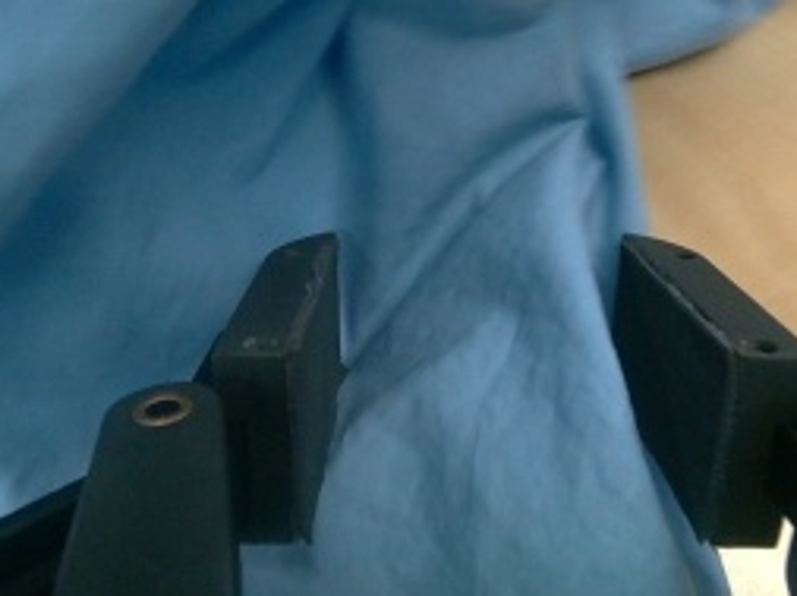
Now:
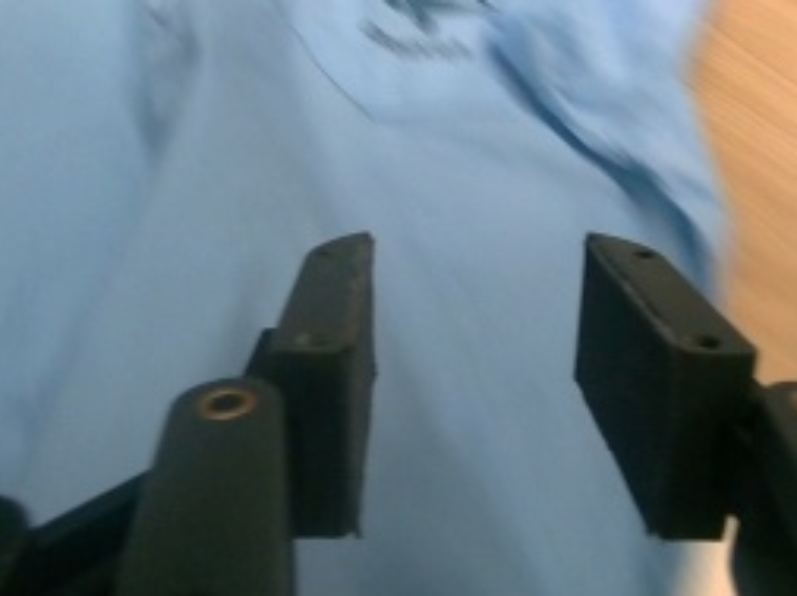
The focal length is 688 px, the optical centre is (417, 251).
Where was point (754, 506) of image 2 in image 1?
on the gripper
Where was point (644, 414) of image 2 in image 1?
on the gripper
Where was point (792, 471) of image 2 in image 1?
on the gripper
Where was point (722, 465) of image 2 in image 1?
on the gripper
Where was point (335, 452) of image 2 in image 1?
on the gripper
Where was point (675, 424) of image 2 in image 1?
on the gripper
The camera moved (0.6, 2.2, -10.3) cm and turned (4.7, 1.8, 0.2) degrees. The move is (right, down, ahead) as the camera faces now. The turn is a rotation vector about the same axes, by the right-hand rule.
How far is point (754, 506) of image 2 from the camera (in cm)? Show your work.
In image 1: it moves with the camera, so can't triangulate
Depth by eye ≈ 7.0 cm
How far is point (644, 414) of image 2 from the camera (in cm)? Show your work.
In image 1: it moves with the camera, so can't triangulate
Depth by eye ≈ 8.2 cm
